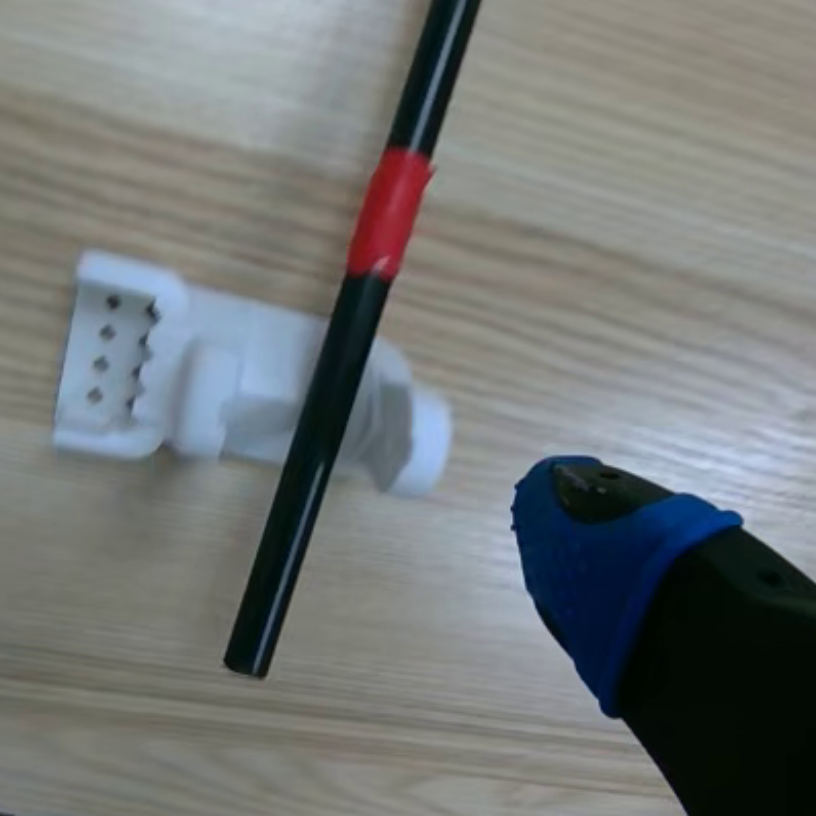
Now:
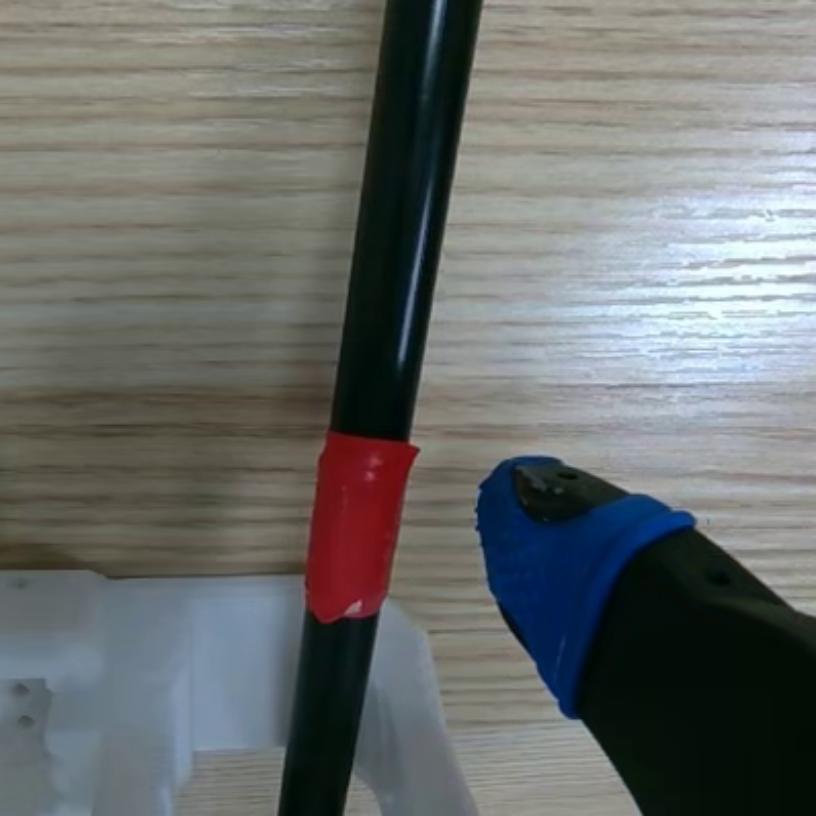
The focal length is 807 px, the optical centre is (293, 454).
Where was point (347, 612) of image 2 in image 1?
[374, 267]
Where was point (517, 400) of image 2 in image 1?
[485, 221]
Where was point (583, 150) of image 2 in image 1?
[545, 59]
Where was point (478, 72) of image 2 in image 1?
out of view
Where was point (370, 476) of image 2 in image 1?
[406, 169]
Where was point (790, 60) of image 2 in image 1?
[666, 37]
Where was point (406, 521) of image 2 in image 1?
[398, 299]
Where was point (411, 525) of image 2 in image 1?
[400, 303]
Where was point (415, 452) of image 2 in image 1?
[433, 170]
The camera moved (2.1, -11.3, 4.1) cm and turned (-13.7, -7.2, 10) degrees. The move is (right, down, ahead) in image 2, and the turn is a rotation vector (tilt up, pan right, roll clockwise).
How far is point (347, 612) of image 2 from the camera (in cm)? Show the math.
Match in image 1: (374, 267)
Lens distortion: small
Without the rotation = (374, 267) rotated by (13.7, 7.2, -10) degrees = (435, 19)
Disparity in y = 19 - 612 = -593 px
Pixels from centre = 19 - 454 = -435 px
Depth = (focal length * move down - pixels from centre * move ahead) / disparity = (807 * (-11.3) - (-435) * 4.1) / (-593) = (-9119.1 - (-1783.5)) / (-593) = -7335.6 / (-593) = 12.4 cm
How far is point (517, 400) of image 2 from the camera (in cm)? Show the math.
Match in image 1: (485, 221)
Lens distortion: small
Without the rotation = (485, 221) rotated by (13.7, 7.2, -10) degrees = (556, -68)
Disparity in y = -68 - 400 = -468 px
Pixels from centre = -68 - 454 = -522 px
Depth = (focal length * move down - pixels from centre * move ahead) / disparity = (807 * (-11.3) - (-522) * 4.1) / (-468) = (-9119.1 - (-2140.2)) / (-468) = -6978.9 / (-468) = 14.9 cm
